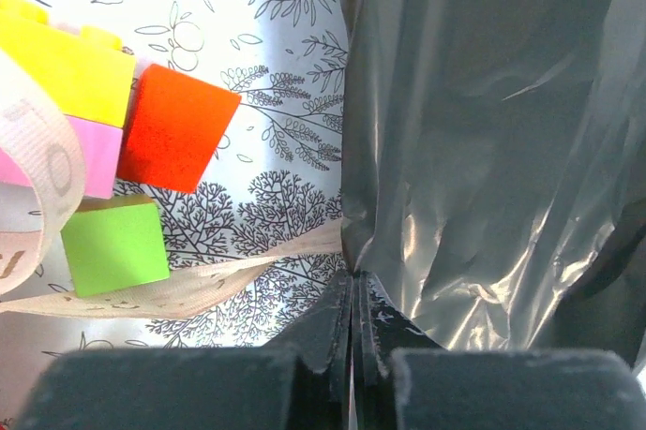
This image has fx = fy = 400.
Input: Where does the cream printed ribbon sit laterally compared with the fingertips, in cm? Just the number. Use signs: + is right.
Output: -6.6
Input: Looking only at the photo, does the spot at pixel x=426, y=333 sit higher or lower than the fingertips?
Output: Lower.
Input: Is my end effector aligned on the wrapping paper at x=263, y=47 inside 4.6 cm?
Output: Nope.
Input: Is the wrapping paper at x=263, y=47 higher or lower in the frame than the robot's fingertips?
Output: Higher.
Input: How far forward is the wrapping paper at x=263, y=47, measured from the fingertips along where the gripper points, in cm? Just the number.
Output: 7.1
